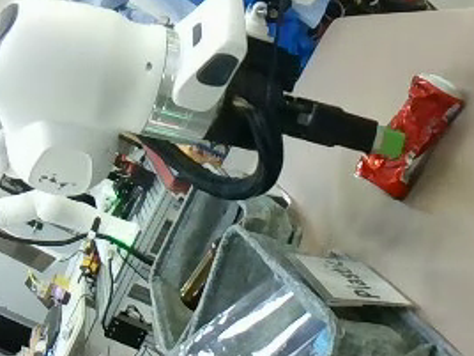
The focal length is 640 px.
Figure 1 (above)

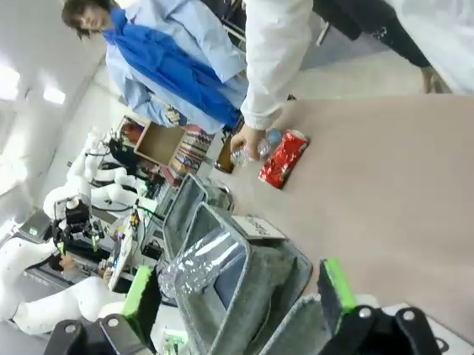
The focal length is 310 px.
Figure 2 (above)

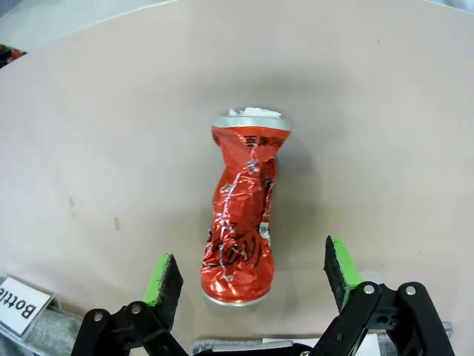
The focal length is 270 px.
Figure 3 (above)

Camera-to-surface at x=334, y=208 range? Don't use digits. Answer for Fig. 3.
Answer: Nineteen centimetres
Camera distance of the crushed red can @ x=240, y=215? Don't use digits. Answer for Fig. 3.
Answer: Sixteen centimetres
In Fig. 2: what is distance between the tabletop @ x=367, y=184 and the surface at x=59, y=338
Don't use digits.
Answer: Forty-two centimetres
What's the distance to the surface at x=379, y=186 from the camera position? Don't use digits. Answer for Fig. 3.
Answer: Eighteen centimetres
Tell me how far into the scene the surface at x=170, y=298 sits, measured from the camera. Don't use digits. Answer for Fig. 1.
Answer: Ninety-five centimetres
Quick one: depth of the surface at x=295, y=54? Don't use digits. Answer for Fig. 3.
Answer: Eighteen centimetres
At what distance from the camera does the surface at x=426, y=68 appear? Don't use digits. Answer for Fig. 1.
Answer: Sixty-eight centimetres
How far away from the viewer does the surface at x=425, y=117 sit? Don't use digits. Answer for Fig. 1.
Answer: Fifty-nine centimetres
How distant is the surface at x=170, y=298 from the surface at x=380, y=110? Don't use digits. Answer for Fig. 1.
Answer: Forty-three centimetres
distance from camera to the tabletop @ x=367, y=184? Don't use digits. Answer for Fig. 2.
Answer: Forty-two centimetres
